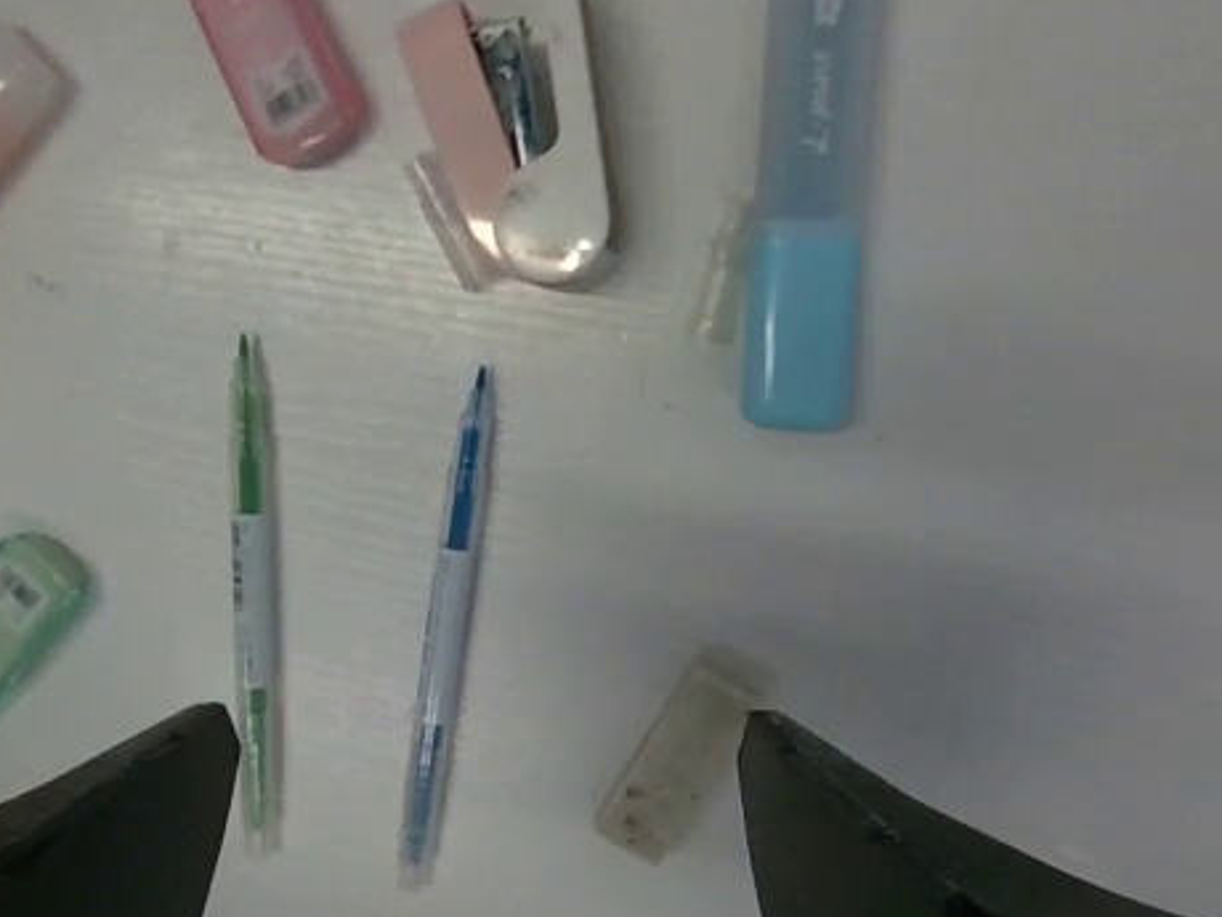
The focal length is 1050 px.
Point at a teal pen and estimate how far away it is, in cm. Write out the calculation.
Location: (253, 466)
Edges: (250, 336), (259, 854)
Span in the image = sqrt((259 - 250)**2 + (854 - 336)**2) = 518 px
Actual span ~ 14.6 cm
Depth = focal length * actual span / span in the image = 1050 * 14.6 / 518 = 29.6 cm
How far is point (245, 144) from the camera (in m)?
0.26
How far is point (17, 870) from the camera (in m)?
0.09
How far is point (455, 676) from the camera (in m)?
0.28
